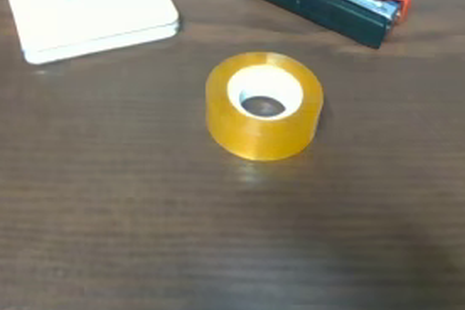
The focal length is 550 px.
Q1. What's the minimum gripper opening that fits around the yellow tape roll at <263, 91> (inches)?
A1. approx. 2.0 in

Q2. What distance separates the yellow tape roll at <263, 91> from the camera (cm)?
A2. approx. 27.0 cm

